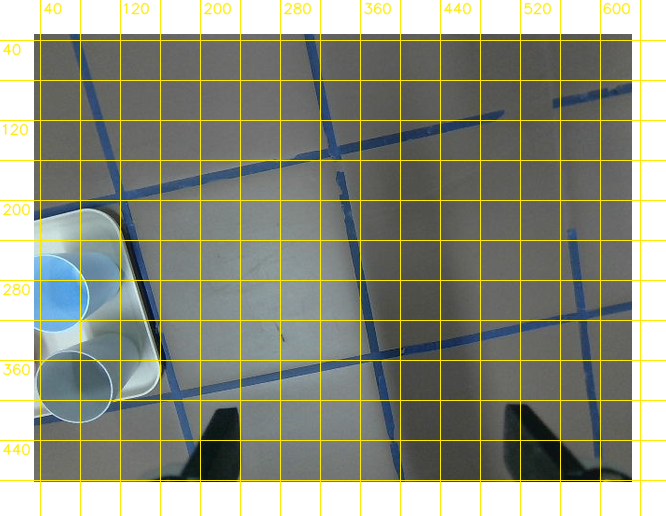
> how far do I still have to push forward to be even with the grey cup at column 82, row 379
30.0 centimeters forward.
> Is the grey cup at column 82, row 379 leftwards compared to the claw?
Yep
